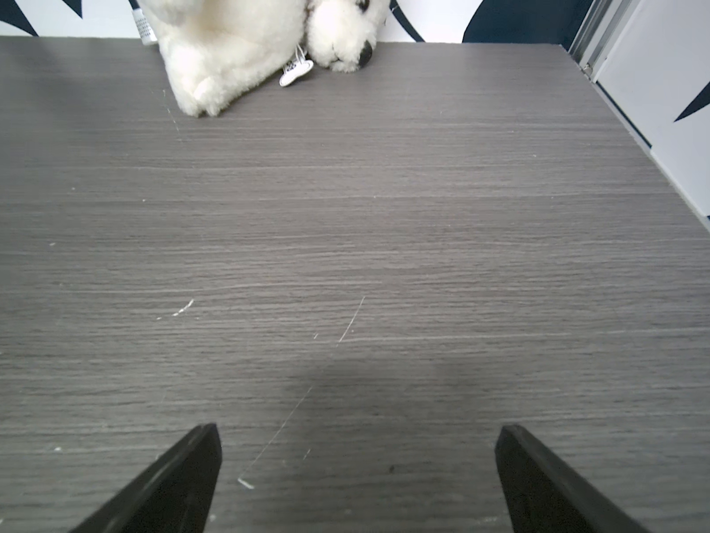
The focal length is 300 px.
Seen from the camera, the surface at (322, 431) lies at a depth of 13.3 centimetres.
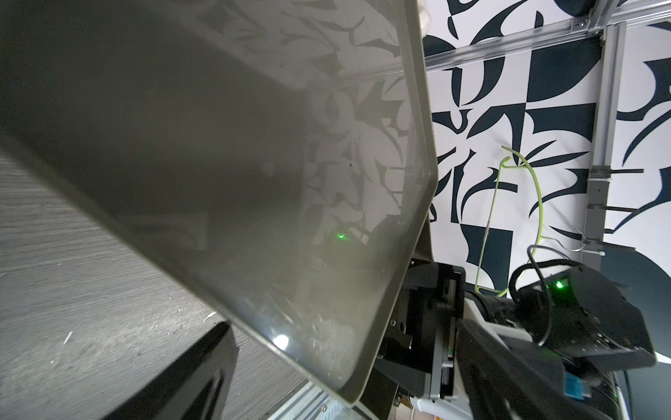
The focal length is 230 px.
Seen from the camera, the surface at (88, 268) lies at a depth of 19.2 centimetres.
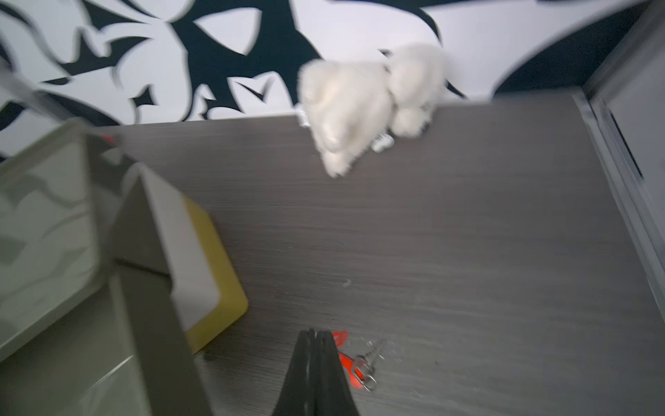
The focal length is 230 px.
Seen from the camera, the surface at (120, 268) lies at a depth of 17.6 centimetres.
